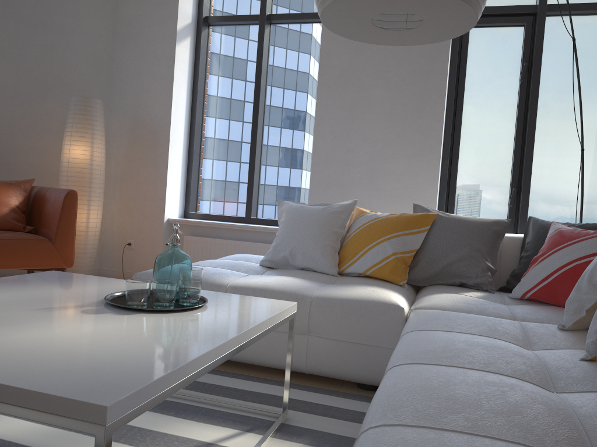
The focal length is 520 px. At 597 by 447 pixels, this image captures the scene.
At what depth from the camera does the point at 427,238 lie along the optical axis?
2.82 m

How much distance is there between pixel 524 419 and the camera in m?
0.97

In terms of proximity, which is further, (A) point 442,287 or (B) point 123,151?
(B) point 123,151

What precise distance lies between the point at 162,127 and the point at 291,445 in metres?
3.46

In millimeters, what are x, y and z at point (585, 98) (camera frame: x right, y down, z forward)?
(2228, -975, 4011)

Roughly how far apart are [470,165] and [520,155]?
1.26ft

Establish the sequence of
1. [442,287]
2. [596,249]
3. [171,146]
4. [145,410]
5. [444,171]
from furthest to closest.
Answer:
[171,146], [444,171], [442,287], [596,249], [145,410]

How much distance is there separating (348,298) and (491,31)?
303 cm

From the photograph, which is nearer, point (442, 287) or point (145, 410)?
point (145, 410)

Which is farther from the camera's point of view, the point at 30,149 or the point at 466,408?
the point at 30,149

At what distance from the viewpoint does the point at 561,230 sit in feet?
8.15

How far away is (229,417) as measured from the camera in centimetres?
188

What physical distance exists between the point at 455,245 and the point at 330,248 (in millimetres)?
672

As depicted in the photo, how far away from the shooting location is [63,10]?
448cm

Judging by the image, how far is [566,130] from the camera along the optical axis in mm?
4053

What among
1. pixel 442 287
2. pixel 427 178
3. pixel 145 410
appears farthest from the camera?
pixel 427 178

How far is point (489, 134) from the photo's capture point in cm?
421

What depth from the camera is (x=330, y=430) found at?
1.83 m

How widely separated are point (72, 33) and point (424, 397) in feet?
15.1

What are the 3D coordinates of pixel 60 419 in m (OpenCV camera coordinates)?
(-0.40, 0.33, 0.88)

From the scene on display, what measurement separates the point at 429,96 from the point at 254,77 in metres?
1.70

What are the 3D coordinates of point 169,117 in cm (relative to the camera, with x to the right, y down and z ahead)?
(-113, -93, 453)

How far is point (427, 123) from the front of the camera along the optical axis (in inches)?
154
